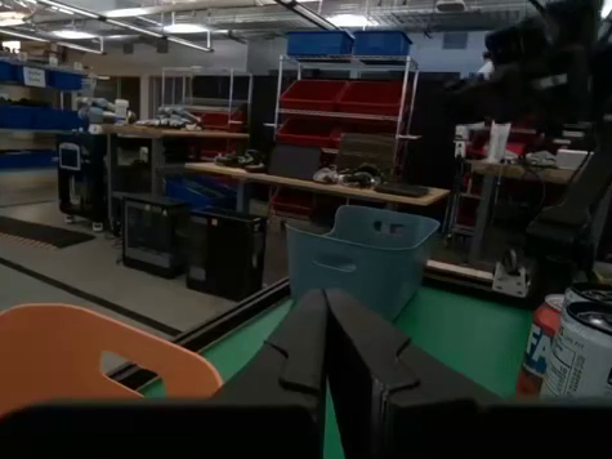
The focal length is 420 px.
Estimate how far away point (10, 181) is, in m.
4.924
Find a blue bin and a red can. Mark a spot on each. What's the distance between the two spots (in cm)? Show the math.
Blue bin: at (308, 43), depth ~ 352.0 cm
Red can: at (549, 311), depth ~ 35.7 cm
Gap in the image plane ~ 170.0 cm
Depth gap = 352.0 - 35.7 = 316.3 cm
Total distance = sqrt(gap in the image plane**2 + depth gap**2) = sqrt(170.0**2 + 316.3**2) = 359.1 cm
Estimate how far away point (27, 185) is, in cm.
494.0
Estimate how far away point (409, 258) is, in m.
0.537
